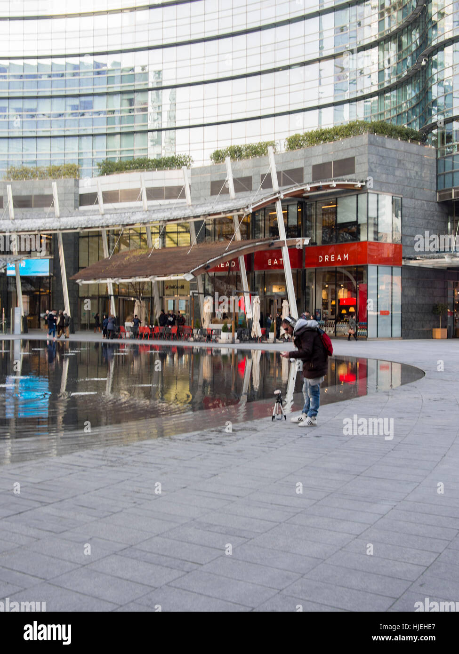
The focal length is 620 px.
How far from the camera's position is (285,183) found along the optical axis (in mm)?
46531

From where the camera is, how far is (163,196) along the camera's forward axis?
52406 millimetres

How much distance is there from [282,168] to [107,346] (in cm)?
2139

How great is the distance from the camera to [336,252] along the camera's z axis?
139ft

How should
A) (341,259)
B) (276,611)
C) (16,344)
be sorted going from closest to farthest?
1. (276,611)
2. (16,344)
3. (341,259)

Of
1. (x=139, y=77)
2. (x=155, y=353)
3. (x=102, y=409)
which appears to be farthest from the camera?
(x=139, y=77)

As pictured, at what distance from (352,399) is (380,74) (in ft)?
188

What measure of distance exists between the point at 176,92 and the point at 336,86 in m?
18.4

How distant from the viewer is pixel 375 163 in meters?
41.3

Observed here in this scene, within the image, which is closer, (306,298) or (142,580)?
(142,580)

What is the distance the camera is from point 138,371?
747 inches

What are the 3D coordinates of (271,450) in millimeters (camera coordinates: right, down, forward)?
(545, 1602, 8047)

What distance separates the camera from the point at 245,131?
66938mm

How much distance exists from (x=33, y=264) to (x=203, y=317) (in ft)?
80.5

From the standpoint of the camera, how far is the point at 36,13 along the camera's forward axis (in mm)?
73125

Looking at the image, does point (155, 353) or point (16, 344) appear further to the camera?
point (16, 344)

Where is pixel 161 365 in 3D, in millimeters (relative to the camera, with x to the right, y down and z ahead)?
(-2350, 1346, 21438)

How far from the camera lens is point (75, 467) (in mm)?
6984

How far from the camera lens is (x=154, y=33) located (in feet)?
230

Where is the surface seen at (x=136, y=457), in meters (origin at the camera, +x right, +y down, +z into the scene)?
(-1.13, 1.58, 7.50)

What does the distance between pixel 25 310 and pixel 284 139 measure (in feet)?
102

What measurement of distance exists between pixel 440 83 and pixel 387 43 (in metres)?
15.2
